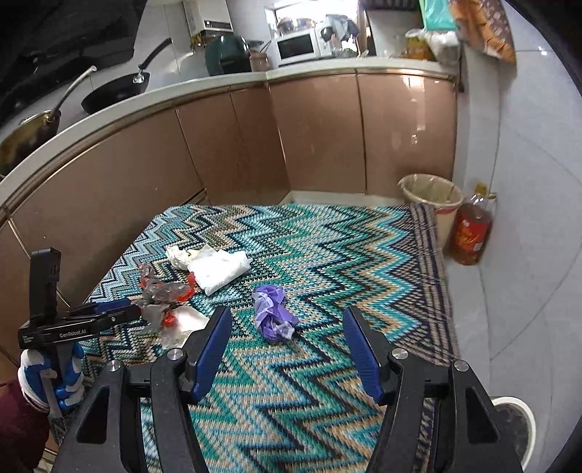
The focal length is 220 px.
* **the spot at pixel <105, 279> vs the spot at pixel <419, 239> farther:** spot at pixel <105, 279>
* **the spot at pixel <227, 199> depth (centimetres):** 83.4
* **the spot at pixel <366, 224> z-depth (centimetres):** 31.4
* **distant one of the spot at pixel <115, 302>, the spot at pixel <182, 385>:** spot at pixel <115, 302>
